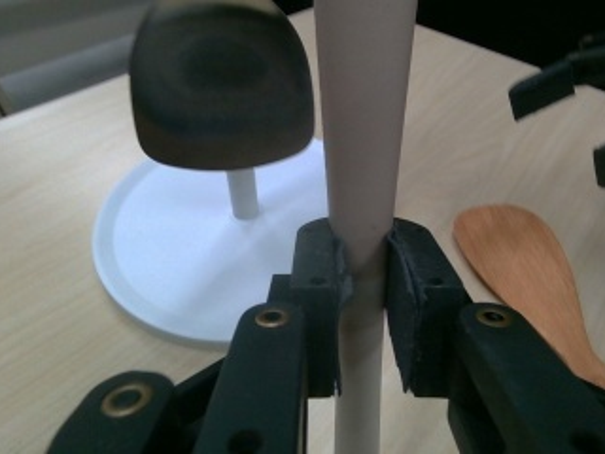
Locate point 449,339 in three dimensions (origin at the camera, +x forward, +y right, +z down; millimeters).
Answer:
(72, 26, 20)

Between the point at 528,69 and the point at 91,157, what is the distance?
50.1cm

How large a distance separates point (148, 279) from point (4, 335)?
3.37 inches

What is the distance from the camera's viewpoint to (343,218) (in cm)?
8.9

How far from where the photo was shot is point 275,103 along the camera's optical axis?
16.8cm

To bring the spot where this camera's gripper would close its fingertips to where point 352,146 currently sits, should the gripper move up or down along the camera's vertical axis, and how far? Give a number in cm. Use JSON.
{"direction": "up", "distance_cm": 2.3}

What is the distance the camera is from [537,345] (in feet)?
0.194

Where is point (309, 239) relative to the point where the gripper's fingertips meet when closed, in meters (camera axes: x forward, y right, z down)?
(-0.020, -0.014, -0.005)

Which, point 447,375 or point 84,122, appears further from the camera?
point 84,122

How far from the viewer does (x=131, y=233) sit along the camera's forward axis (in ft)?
0.937

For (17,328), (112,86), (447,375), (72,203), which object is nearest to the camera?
(447,375)

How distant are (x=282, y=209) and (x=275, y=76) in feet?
0.487

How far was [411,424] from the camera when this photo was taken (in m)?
0.213

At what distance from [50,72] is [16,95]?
0.134 metres

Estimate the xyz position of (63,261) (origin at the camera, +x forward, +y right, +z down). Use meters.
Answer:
(0.285, -0.162, 0.024)

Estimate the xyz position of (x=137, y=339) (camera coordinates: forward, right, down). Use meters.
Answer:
(0.246, -0.097, 0.066)

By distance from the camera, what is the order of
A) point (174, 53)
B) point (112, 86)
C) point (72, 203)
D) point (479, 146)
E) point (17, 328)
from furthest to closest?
point (112, 86) → point (479, 146) → point (72, 203) → point (17, 328) → point (174, 53)

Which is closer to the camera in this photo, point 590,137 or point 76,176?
point 76,176

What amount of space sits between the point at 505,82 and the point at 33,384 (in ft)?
1.717

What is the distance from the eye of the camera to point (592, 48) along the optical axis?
0.822 feet

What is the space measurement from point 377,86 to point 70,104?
0.433 m

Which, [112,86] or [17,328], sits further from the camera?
[112,86]

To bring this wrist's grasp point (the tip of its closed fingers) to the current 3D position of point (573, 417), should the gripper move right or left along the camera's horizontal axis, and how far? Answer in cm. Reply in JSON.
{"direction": "right", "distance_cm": 1.7}

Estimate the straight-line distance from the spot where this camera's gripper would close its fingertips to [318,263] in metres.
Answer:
0.034

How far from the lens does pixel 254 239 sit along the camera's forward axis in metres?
0.285

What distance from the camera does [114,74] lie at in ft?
5.370

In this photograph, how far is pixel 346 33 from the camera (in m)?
0.068
